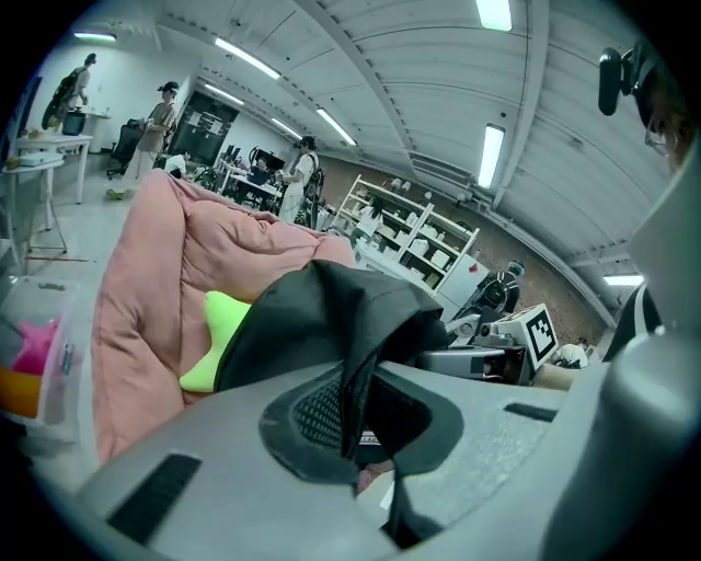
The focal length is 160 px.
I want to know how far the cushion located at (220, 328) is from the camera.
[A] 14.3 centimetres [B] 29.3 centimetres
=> B
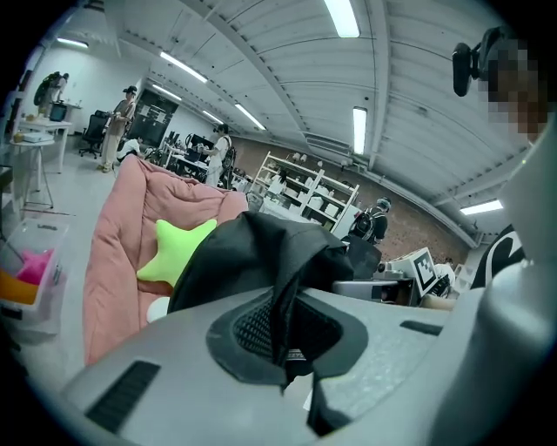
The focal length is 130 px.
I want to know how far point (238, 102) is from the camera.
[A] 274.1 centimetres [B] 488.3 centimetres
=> A
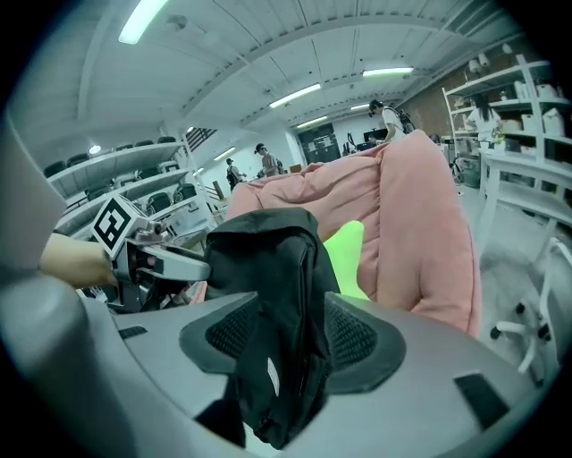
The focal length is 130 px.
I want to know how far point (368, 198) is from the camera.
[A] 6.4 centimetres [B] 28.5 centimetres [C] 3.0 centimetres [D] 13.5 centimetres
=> B
